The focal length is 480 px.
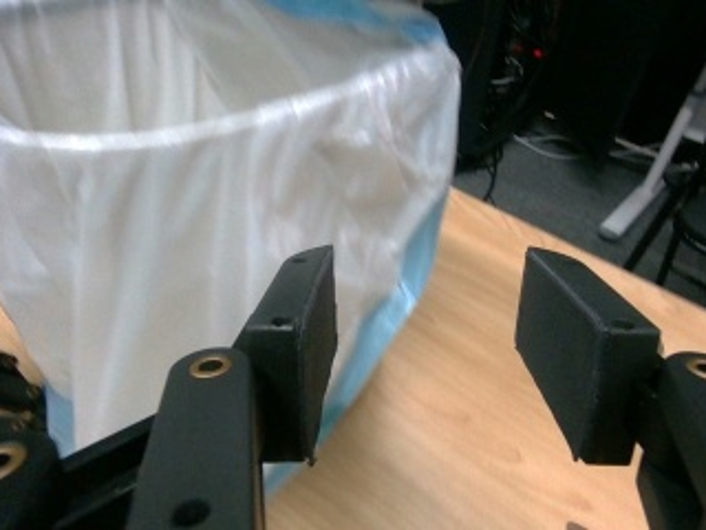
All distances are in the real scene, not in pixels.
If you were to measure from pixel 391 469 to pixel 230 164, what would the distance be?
24.1 cm

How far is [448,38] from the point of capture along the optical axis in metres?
1.52

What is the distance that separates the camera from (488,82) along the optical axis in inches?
63.79

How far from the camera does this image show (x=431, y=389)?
359 mm

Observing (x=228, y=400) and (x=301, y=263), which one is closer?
(x=228, y=400)

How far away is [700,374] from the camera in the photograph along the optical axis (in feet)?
0.21

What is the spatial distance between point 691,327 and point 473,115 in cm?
138.1

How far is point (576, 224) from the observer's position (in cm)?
157.8

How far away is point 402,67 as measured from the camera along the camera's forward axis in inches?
7.16

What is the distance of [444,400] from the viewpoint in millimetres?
351

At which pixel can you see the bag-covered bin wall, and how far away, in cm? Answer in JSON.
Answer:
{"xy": [135, 199], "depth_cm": 14.1}

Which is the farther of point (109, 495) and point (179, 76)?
point (179, 76)

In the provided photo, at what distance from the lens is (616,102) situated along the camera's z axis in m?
1.52

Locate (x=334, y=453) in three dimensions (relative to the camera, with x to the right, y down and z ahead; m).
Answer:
(-0.012, 0.126, 0.320)

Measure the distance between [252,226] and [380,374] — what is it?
23.7 centimetres

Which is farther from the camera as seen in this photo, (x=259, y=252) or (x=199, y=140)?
(x=259, y=252)

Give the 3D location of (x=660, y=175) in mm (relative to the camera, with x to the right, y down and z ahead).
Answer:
(1095, -318, 1635)

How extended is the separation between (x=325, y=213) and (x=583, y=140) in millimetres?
1850
